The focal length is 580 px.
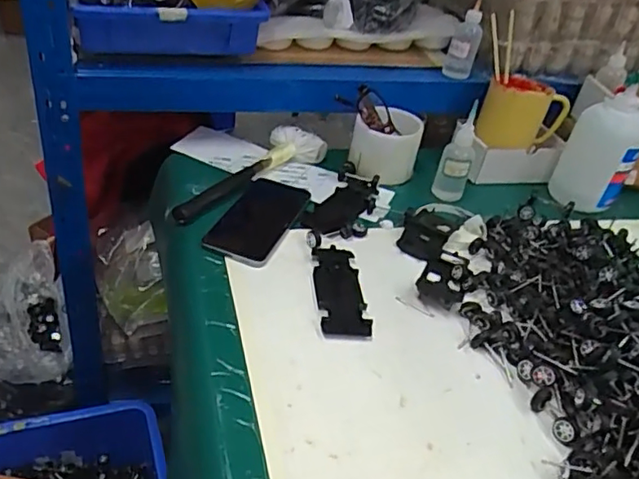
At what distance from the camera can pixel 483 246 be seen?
681mm

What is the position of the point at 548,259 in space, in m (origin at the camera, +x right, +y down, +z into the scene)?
(0.245, 0.022, 0.660)

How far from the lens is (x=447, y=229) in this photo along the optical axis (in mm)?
697

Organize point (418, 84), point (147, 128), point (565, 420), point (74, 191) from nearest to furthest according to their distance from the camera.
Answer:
point (565, 420) → point (74, 191) → point (418, 84) → point (147, 128)

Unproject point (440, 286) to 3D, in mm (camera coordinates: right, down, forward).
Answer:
(124, 49, 623)

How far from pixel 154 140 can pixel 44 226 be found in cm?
70.0

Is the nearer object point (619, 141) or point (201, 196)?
point (201, 196)

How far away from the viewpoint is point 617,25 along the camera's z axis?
881 millimetres

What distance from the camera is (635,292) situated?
595mm

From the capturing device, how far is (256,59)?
2.573 feet

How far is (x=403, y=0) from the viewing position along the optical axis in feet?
2.788

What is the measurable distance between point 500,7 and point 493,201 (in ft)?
0.861

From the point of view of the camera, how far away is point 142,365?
1042mm

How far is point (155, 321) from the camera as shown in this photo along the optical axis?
963 millimetres

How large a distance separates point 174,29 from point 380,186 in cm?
32.7

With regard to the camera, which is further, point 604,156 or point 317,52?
point 317,52

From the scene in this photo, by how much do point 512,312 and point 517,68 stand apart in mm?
447

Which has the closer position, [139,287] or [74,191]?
[74,191]

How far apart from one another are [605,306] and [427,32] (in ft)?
1.660

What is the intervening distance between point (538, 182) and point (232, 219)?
0.433 meters

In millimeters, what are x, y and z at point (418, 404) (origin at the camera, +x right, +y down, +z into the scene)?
(81, 138, 493)

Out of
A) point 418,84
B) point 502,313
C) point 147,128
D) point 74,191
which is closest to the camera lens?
point 502,313

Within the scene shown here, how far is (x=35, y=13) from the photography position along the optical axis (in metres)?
0.631
